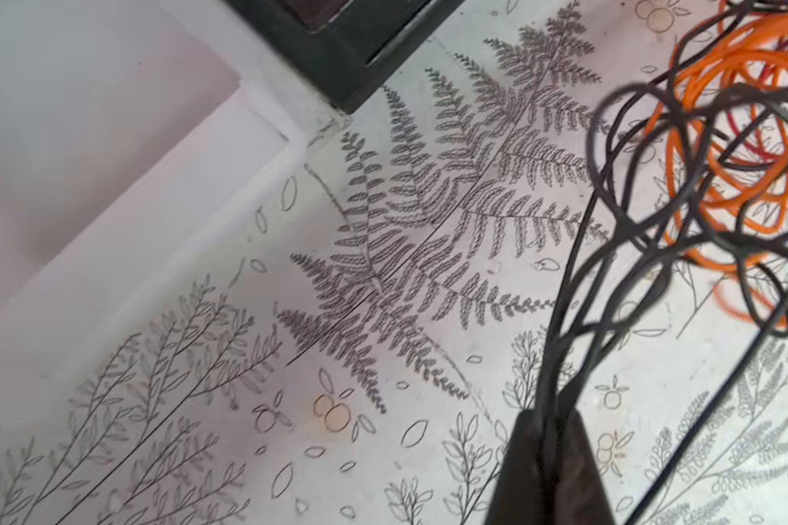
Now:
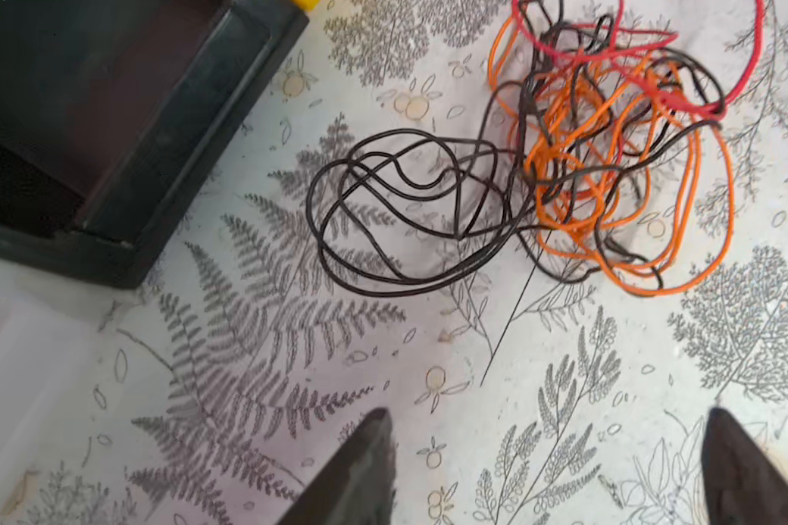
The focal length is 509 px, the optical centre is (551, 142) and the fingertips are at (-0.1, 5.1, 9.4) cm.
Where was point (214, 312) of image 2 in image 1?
[400, 168]
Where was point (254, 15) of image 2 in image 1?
out of view
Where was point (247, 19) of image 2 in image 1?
out of view
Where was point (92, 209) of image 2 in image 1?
[339, 10]
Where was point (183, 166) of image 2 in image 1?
out of view
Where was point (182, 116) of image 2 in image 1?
out of view
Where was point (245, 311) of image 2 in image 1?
[434, 177]
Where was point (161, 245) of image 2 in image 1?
[386, 76]
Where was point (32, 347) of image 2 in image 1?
[246, 137]
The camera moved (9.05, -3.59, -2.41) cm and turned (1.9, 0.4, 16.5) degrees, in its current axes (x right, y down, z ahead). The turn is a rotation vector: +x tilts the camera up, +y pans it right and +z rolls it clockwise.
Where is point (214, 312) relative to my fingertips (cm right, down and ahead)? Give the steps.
Same point in image 1: (400, 168)
Lens distortion: small
With the camera's turn undone = (400, 168) rotated by (-1.9, -0.4, -16.5) degrees = (412, 227)
Shift in x = 412 - 214 = 198 px
Pixels from centre = 412 - 551 = -139 px
Depth = (focal length * move right - pixels from centre * move ahead) / shift = (509 * 9.05 - (-139) * (-2.41)) / 198 = (4606.45 - 334.99) / 198 = 4271.46 / 198 = 21.6 cm
Right of the camera ~ -14.3 cm
Down from the camera ~ 6.7 cm
Offset = (right, down, depth) - fingertips = (-14.3, 6.7, 21.6) - (-0.1, 5.1, 9.4) = (-14.2, 1.6, 12.2) cm
Between the fingers? no
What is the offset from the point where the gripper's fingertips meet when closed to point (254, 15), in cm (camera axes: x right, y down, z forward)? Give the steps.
Same point in image 1: out of view, so can't triangulate
Estimated depth ~ 20.2 cm
Right of the camera ~ -11.8 cm
Down from the camera ~ -4.7 cm
Offset = (right, down, depth) - fingertips = (-11.8, -4.7, 20.2) - (-0.1, 5.1, 9.4) = (-11.7, -9.8, 10.8) cm
Between the fingers? no
